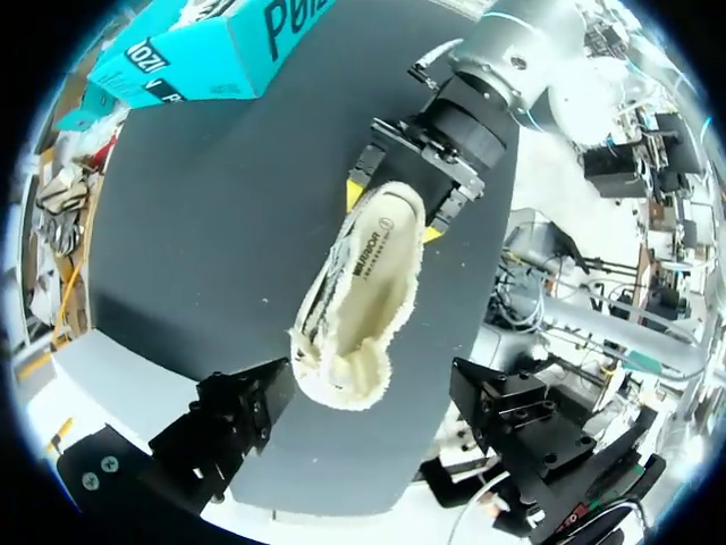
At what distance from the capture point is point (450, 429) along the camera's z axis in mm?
1290

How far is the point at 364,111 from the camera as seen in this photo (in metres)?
0.26

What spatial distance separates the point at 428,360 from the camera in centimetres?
33.0

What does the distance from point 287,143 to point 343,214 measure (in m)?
0.11

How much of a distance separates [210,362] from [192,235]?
168 millimetres

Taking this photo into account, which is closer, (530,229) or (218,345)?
(218,345)

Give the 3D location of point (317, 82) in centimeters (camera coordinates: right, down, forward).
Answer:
(-6.9, -26.0, 23.3)

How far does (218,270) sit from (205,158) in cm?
14.4

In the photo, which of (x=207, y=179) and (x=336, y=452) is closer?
(x=207, y=179)

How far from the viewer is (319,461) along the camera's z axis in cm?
31.9

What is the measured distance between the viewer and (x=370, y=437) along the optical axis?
33.1 cm

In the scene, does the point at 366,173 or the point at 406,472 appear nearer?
the point at 366,173

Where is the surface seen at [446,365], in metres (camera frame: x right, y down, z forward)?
(0.119, 0.133, 0.340)

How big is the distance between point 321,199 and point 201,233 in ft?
0.51

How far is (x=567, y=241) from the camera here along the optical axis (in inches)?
33.64

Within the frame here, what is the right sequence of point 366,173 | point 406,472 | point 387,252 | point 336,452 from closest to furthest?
point 366,173, point 387,252, point 336,452, point 406,472

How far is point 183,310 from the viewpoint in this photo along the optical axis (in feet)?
0.79

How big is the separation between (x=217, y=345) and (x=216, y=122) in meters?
0.29

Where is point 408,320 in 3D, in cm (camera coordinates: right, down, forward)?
(5.2, 5.6, 31.1)

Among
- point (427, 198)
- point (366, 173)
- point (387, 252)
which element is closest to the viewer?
point (366, 173)

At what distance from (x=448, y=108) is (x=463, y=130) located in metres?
0.02

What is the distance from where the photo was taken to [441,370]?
33.9 cm

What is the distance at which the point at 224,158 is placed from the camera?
0.23 meters
